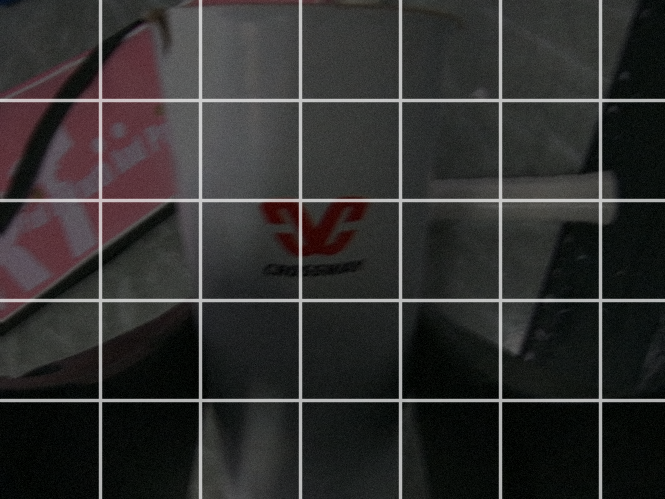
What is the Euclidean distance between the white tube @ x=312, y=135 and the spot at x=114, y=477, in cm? About 7.2 centimeters
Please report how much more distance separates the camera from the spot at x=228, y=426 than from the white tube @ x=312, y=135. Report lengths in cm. About 4.0 centimeters
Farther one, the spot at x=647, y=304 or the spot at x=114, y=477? The spot at x=647, y=304
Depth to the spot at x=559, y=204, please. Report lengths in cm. About 23.0 centimeters
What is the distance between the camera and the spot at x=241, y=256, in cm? About 8.3 centimeters
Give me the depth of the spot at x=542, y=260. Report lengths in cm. About 25.5 centimeters
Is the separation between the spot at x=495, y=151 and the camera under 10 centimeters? No
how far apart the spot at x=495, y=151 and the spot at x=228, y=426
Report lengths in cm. About 23.5 centimeters
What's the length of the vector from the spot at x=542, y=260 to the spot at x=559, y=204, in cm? About 4.1 centimeters
